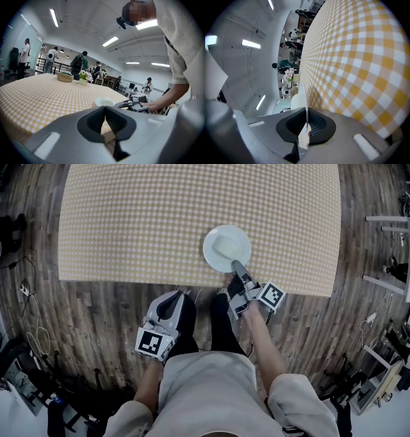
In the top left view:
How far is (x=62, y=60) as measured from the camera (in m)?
3.734

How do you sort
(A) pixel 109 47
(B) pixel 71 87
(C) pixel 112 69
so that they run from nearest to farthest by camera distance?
(B) pixel 71 87 < (A) pixel 109 47 < (C) pixel 112 69

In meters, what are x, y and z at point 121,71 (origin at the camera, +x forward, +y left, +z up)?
(5.382, -2.044, 1.237)

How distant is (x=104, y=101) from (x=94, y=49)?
4198 mm

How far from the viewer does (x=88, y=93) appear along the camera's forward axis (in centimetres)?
42.0

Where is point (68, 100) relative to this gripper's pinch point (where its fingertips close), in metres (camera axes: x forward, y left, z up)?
(0.113, 0.202, -0.047)

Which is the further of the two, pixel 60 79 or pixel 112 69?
pixel 112 69

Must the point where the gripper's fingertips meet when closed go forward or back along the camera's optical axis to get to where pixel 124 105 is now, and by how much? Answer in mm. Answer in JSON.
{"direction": "forward", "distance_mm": 124}

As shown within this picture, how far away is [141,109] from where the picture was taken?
148 millimetres

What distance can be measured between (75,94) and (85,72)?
0.379 m

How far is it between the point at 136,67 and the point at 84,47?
5.075 meters

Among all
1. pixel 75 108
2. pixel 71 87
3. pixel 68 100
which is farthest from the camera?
pixel 71 87

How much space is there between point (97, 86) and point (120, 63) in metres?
5.088

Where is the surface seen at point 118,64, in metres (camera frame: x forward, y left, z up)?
(4.967, -1.665, 1.888)

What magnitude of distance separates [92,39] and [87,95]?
4.400 m

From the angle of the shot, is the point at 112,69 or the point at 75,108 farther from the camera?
the point at 112,69

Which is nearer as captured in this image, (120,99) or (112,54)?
(120,99)

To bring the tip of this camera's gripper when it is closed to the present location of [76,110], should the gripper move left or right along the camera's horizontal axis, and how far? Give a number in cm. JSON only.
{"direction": "left", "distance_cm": 13.1}

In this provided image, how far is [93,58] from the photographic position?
3.656 metres

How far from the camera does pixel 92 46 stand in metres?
3.223

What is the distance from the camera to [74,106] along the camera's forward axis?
0.204 meters

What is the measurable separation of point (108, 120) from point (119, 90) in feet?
18.145

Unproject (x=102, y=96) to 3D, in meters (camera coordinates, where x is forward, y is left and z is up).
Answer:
(0.458, 0.013, -0.140)

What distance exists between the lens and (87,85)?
693mm

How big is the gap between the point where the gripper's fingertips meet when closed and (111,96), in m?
0.442

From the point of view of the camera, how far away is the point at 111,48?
356.6cm

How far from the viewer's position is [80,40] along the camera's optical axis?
2.654 metres
